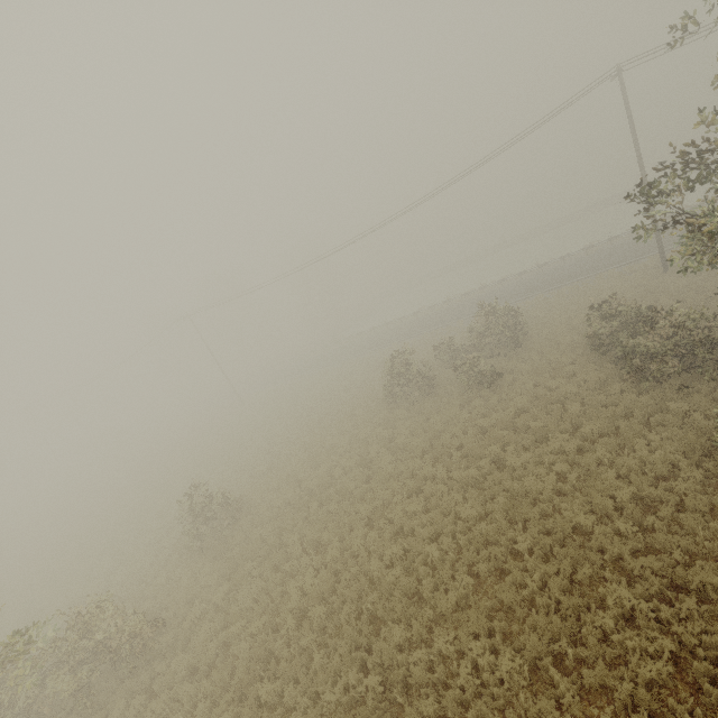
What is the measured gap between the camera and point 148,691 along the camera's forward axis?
11.7 meters

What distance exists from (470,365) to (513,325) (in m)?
5.06

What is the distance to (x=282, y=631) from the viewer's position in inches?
426

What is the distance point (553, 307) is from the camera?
25234 millimetres

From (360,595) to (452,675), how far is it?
3.72 meters

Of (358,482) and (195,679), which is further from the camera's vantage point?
(358,482)

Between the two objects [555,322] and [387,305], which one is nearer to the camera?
[555,322]

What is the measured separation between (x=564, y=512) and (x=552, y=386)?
7.85m

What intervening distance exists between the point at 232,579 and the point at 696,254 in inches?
718

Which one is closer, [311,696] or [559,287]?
[311,696]

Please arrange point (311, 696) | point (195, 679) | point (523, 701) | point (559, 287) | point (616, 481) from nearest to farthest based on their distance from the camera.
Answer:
point (523, 701) < point (311, 696) < point (616, 481) < point (195, 679) < point (559, 287)

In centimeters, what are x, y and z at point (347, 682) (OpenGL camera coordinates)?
(-29, -807, -895)

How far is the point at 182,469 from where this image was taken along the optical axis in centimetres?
2914

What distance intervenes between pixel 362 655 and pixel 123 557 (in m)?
17.8

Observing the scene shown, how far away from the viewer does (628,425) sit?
1257 centimetres

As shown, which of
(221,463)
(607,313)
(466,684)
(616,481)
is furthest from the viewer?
(221,463)

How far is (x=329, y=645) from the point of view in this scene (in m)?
10.1

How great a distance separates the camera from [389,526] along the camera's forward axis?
42.8 feet
